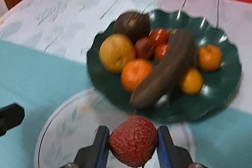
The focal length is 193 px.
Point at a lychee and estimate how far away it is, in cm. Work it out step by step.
Location: (133, 142)
Edges: (117, 159), (152, 123)
Size in pixels = sqrt((152 - 117)**2 + (159 - 123)**2) = 50 px
Actual size ~ 3.0 cm
Depth = focal length * actual size / size in pixels = 193 * 3.0 / 50 = 11.6 cm
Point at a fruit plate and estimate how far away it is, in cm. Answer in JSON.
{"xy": [223, 98], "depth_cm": 22.8}
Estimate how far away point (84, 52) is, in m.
0.34
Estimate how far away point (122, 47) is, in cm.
26.5
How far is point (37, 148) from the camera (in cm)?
22.8
